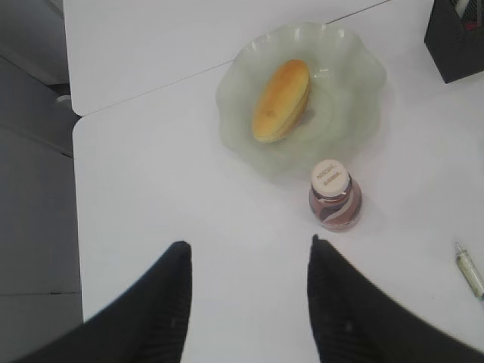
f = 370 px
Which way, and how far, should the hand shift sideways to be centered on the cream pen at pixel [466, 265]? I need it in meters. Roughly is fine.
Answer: 0.24 to the right
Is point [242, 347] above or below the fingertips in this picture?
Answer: below
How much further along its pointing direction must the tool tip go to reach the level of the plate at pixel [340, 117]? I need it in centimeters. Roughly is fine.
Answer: 40
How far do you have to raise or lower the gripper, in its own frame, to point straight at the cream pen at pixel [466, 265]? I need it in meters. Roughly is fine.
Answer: 0.17 down
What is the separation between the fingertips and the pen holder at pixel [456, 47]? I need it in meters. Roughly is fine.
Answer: 0.42
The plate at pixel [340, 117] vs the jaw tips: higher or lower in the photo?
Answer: higher
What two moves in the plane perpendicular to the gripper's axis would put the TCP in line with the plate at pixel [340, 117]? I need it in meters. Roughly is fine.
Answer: 0.13 to the right / 0.04 down
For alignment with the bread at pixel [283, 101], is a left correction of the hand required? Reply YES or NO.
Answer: NO
